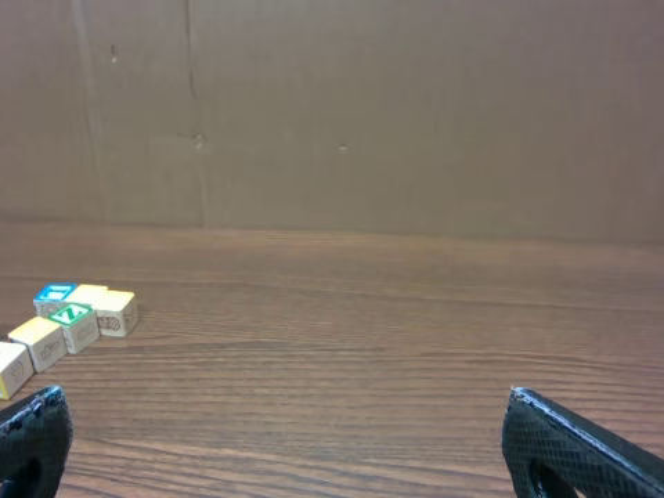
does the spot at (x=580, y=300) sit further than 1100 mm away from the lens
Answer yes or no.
no
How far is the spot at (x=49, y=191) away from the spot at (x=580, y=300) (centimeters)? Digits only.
69.2
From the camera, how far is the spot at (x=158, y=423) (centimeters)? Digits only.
31.0
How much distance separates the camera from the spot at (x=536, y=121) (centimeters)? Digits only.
57.0
